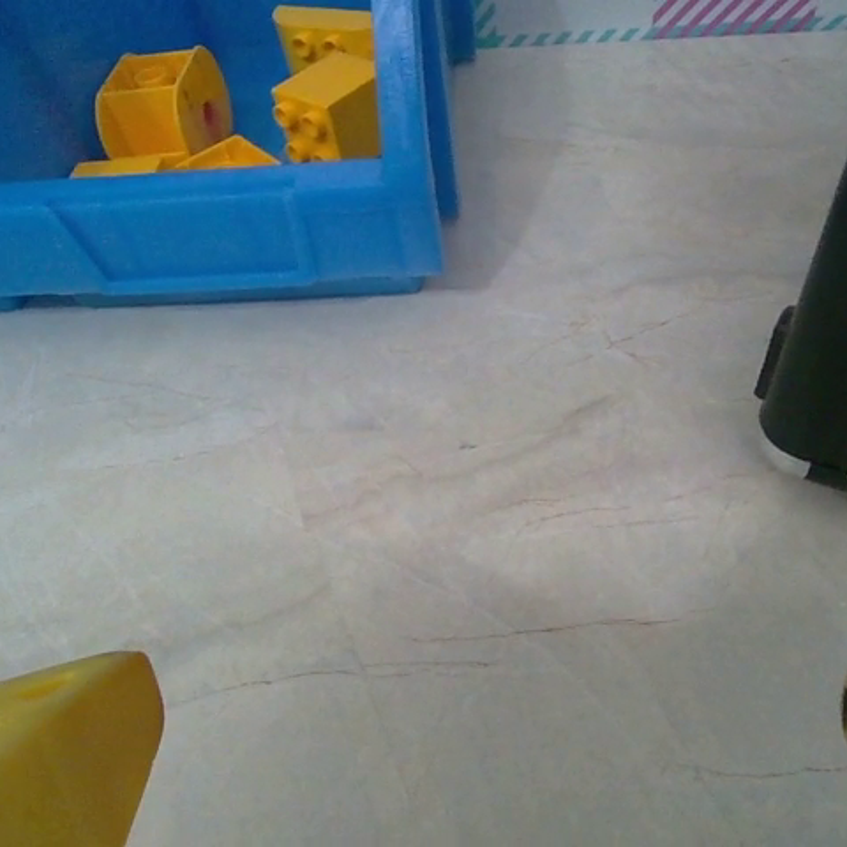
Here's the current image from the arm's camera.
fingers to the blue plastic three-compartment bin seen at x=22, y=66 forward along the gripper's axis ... 8 in
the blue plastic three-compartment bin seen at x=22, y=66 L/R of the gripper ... left
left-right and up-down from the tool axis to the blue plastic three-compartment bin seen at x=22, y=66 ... left 6 in and up 3 in
